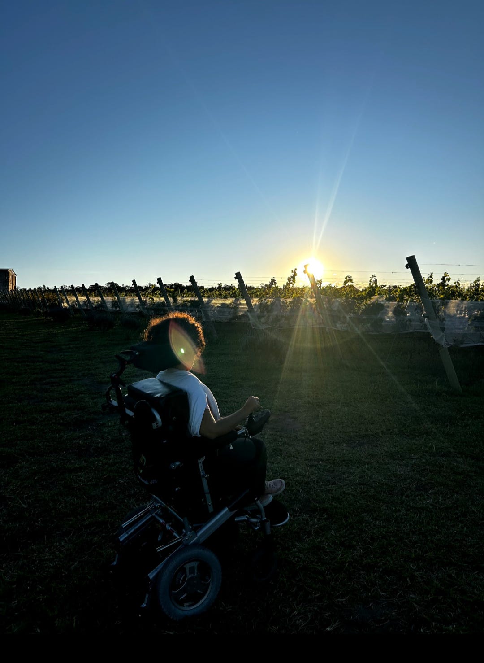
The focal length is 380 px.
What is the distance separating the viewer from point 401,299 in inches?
380

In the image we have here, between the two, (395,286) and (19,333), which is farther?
(19,333)

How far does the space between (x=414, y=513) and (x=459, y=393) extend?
153 inches

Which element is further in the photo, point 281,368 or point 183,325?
point 281,368

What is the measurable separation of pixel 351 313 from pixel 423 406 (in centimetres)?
501

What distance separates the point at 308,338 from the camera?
10195 mm

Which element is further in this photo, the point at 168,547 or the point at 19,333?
the point at 19,333

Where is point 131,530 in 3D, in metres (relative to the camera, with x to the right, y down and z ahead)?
(-0.64, 1.16, 2.23)

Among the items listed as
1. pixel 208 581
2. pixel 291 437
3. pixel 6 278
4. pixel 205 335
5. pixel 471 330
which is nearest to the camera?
pixel 208 581

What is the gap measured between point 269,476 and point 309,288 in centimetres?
1071

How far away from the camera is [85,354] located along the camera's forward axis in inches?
401

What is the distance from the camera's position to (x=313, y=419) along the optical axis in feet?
16.7

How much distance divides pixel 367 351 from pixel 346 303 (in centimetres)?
249

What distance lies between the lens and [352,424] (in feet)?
16.1

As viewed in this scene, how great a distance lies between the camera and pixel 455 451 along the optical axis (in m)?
4.10

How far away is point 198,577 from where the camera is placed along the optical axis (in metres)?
2.03

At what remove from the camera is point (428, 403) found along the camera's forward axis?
5.69 m

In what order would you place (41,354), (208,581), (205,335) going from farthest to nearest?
(205,335), (41,354), (208,581)

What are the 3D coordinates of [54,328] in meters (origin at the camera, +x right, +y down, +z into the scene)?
(-8.52, -0.15, 17.42)

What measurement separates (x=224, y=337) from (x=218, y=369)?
14.3 ft

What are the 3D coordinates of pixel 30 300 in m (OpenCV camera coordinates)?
(-17.84, -2.63, 32.31)

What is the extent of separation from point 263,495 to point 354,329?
7.48 meters

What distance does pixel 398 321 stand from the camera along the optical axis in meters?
8.62
